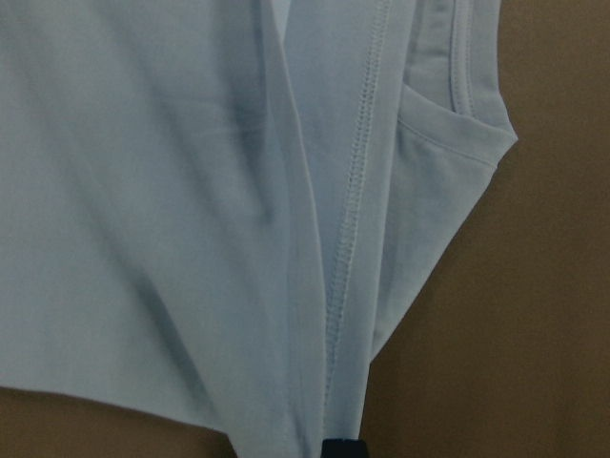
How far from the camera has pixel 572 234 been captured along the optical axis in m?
0.20

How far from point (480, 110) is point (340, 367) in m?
0.14

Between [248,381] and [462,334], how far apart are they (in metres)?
0.09

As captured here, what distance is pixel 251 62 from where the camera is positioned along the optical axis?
202mm

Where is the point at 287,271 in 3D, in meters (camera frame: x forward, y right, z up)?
(0.183, -0.008, -0.018)

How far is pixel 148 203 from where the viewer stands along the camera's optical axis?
0.603 ft

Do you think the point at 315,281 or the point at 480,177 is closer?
the point at 315,281

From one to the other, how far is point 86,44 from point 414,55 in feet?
0.49

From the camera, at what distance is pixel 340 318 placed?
17.4 centimetres

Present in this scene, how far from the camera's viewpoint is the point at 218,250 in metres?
0.18

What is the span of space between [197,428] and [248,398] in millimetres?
23

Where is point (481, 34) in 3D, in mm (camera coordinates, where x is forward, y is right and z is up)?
(218, 87, 96)

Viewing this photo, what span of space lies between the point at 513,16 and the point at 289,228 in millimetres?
159

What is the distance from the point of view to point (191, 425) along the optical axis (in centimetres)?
16.9

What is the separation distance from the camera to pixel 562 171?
0.21 m

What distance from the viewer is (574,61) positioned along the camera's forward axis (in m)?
0.22

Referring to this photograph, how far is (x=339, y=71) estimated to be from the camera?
0.675 feet

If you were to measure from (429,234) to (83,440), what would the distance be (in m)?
0.16

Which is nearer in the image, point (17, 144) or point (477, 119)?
point (17, 144)

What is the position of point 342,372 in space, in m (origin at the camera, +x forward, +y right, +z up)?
(0.169, 0.014, -0.056)
